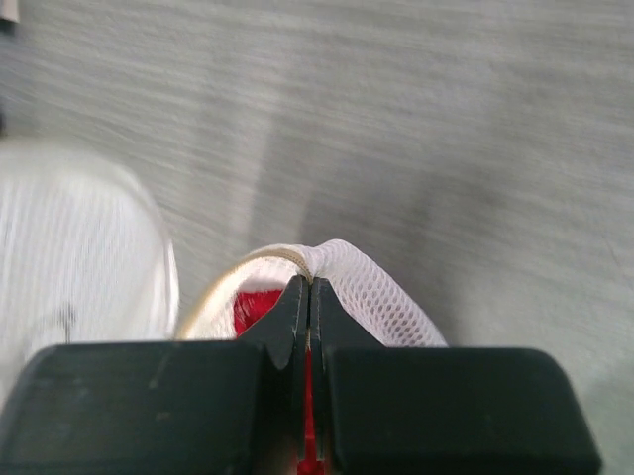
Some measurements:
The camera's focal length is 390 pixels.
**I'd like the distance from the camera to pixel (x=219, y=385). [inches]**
around 1.3 inches

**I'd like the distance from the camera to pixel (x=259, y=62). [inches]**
around 10.0 inches

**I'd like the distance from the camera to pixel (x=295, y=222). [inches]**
around 10.3 inches

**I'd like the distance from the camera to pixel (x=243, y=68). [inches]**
around 10.2 inches

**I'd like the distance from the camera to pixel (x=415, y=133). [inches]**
around 8.6 inches

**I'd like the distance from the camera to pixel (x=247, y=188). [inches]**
around 10.8 inches

